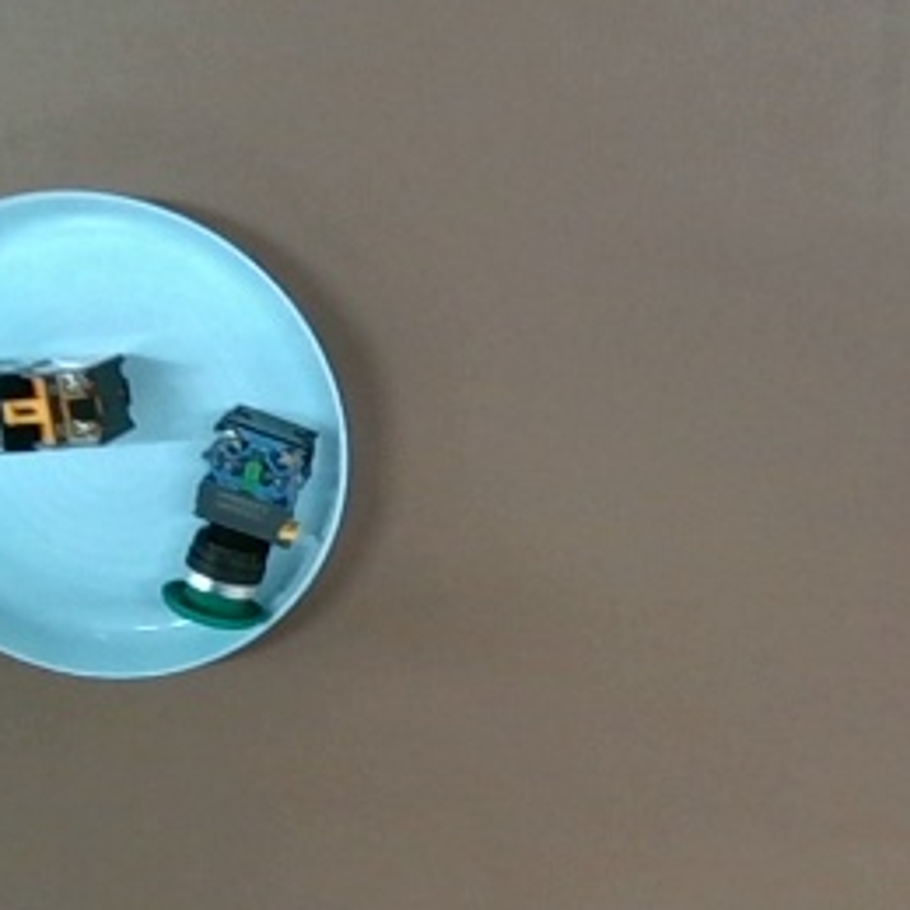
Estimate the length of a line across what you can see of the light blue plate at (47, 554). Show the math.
Actual span ≈ 18.3 cm
Edges: (92, 194), (92, 673)
Span in pixels = 673 − 194 = 479 px
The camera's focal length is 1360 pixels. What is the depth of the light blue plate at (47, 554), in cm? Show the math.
Distance = focal length × actual span / span in pixels = 1360 × 18.3 / 479 = 52.0 cm
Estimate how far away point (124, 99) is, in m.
0.48
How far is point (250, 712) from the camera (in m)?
0.55
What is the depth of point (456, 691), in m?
0.55
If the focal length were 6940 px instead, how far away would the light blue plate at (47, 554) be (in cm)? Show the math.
Distance = focal length × actual span / span in pixels = 6940 × 18.3 / 479 = 265.1 cm
